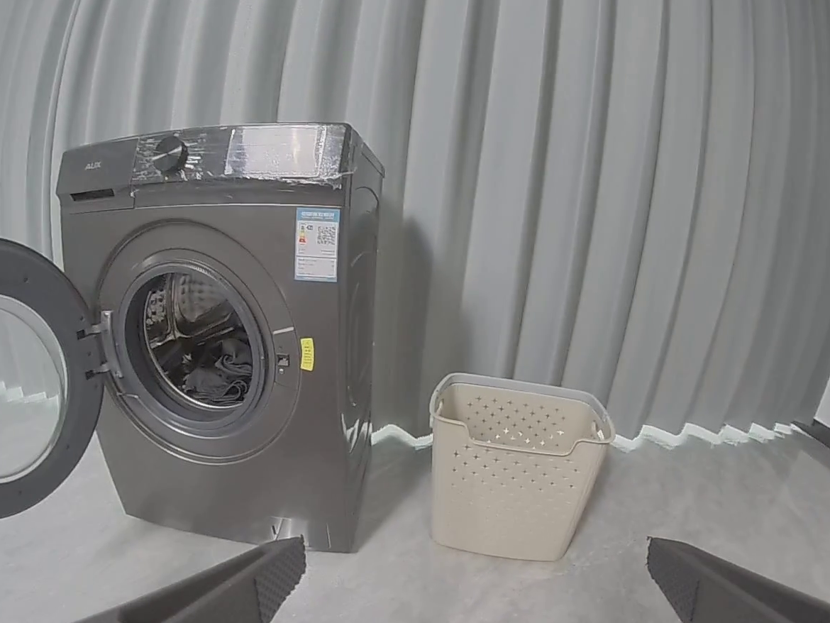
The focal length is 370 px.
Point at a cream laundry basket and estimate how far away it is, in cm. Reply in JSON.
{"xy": [521, 450], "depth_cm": 69.9}
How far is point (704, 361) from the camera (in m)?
1.297
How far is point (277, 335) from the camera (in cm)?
56.5
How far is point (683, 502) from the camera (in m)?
1.032
